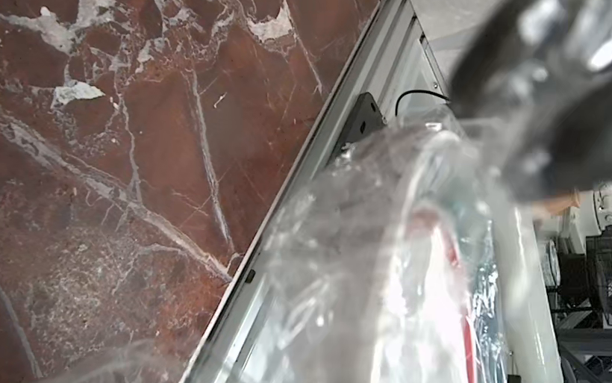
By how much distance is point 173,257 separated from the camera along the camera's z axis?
0.319 meters

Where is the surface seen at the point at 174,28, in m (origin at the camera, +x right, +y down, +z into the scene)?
(-0.088, -0.104, 0.338)

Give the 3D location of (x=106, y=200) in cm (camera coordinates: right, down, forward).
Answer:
(-10.9, 0.3, 28.8)

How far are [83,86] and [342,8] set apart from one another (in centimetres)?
31.5

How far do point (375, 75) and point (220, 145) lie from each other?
0.853 ft

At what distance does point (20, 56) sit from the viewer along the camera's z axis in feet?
0.848

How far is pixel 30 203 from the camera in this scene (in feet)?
0.842

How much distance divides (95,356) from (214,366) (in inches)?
3.23

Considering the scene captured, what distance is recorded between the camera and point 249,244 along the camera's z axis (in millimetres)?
373

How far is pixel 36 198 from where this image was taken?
0.848 feet

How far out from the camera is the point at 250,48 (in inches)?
15.62

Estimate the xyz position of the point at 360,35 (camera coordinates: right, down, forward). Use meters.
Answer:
(0.064, -0.168, 0.557)

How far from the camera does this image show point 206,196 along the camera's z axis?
0.346 m

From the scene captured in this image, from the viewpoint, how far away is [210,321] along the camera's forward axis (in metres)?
0.337

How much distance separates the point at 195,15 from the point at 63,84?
4.52 inches

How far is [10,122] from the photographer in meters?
0.252
